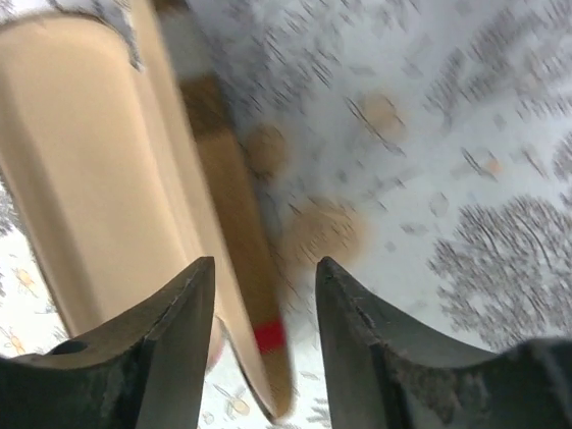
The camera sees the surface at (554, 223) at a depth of 14.0 cm.
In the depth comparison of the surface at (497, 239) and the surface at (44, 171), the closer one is the surface at (497, 239).
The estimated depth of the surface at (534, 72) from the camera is 12.8 cm.
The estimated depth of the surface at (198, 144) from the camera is 12.7 cm.
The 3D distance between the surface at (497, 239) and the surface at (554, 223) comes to 1.7 cm.
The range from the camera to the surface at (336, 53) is 14.6 cm.
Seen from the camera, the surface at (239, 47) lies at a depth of 15.7 cm.
